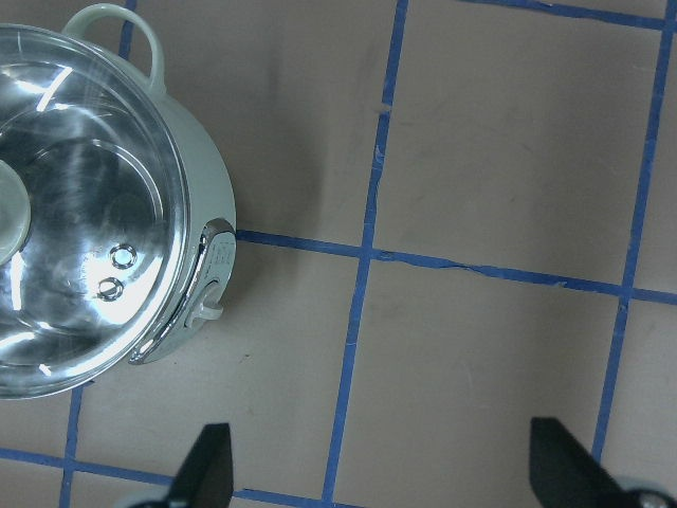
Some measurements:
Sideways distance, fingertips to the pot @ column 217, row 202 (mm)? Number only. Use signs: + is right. -105
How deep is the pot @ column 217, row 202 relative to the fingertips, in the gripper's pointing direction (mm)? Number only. 216
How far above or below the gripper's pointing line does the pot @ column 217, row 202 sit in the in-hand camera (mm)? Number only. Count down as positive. -77
